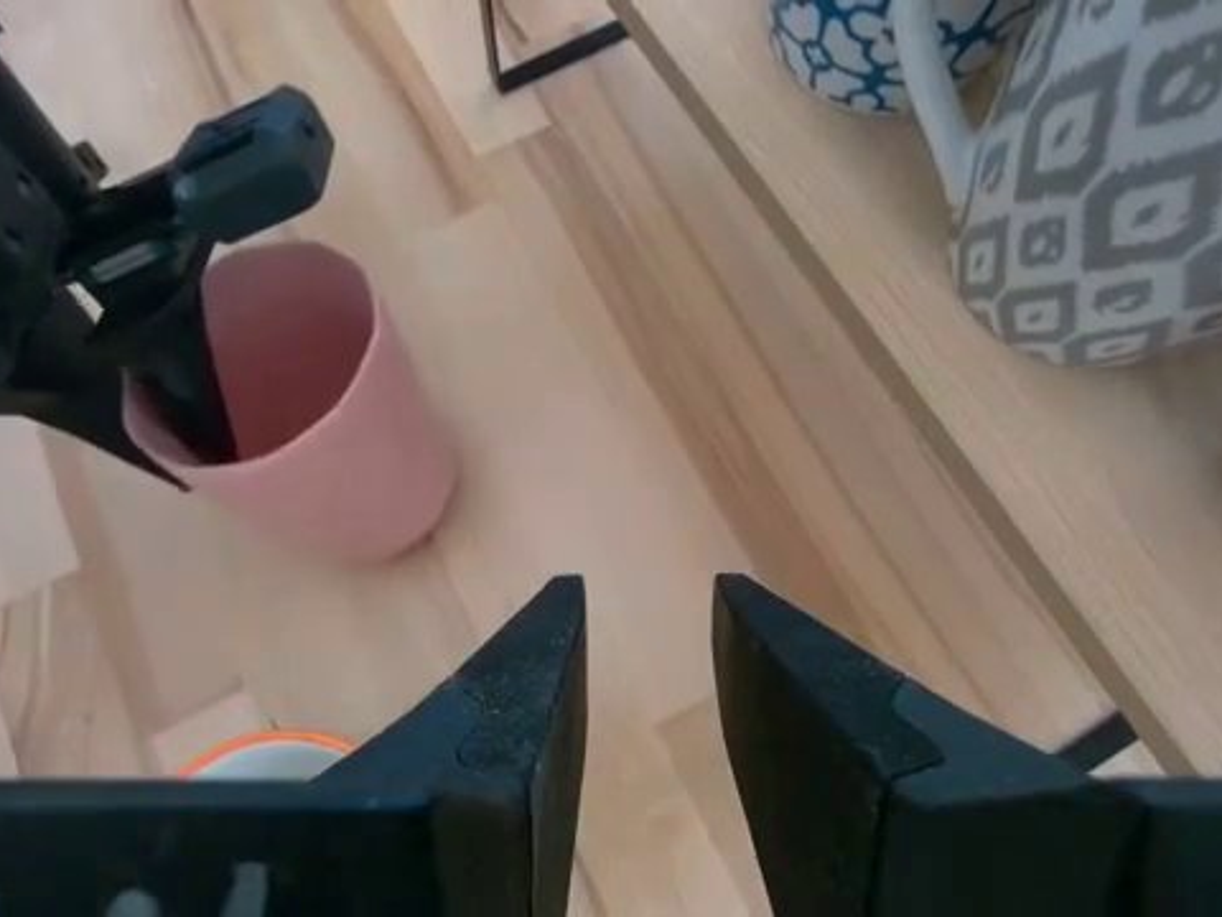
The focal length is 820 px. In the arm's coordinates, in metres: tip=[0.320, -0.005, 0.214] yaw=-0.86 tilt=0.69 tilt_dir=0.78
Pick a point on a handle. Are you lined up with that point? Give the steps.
Handle: at (933, 92)
Where the gripper would land if lowered vertically: (638, 699)
Error right in the picture ≈ 0.067 m
Error up in the picture ≈ 0.122 m
Picture right, in the arm's axes = (cos(yaw), sin(yaw)) = (cos(-0.86), sin(-0.86)) = (0.652, -0.758)
Picture up, in the arm's axes = (-sin(yaw), cos(yaw)) = (0.758, 0.652)
Move = error right × picture right + error up × picture up = 0.067 × (0.652, -0.758) + 0.122 × (0.758, 0.652) = (0.136, 0.029) m
New position = tip + move = (0.320, -0.005) + (0.136, 0.029) = (0.456, 0.024) m
Length of the move = √(0.136² + 0.029²) = 0.139 m
Lined up (within 0.02 m)? 0.139 ≥ 0.02, so no
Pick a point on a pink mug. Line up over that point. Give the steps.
Pink mug: at (339, 480)
Where the gripper would land if lowered vertically: (638, 699)
Error right in the picture ≈ -0.094 m
Error up in the picture ≈ 0.062 m
Picture right, in the arm's axes = (cos(yaw), sin(yaw)) = (cos(-0.86), sin(-0.86)) = (0.652, -0.758)
Picture up, in the arm's axes = (-sin(yaw), cos(yaw)) = (0.758, 0.652)
Move = error right × picture right + error up × picture up = -0.094 × (0.652, -0.758) + 0.062 × (0.758, 0.652) = (-0.014, 0.112) m
New position = tip + move = (0.320, -0.005) + (-0.014, 0.112) = (0.306, 0.107) m
Length of the move = √((-0.014)² + 0.112²) = 0.113 m
Lined up before the move (within 0.02 m)? 0.113 ≥ 0.02, so no
